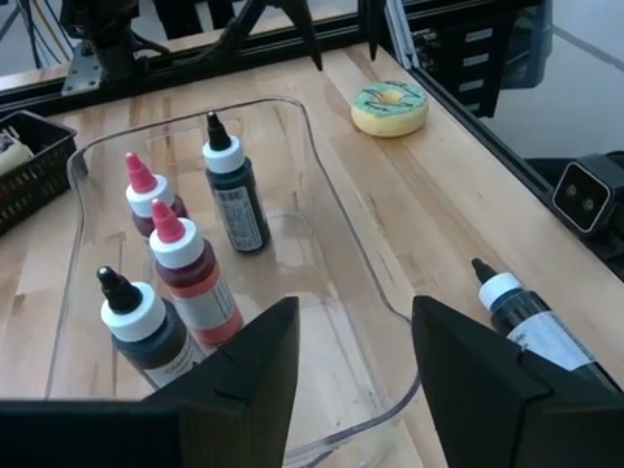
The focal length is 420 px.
Prompt: Sweeping your gaze from the left side of the picture, which of the white cap near (133, 325) or the donut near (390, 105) would you notice earlier?
Response: the white cap

Prompt: Should an alarm that triggers when the donut is right of the gripper in the camera view stay silent?
Response: no

Prompt: If this photo were rotated 90 degrees clockwise, would the white cap near (133, 325) end up below or above the dark bottle near (523, 319)?
Response: above

Prompt: In a depth image where larger numbers mean farther from the camera, which would have the smaller value, the dark bottle near (523, 319) or the donut?
Response: the dark bottle

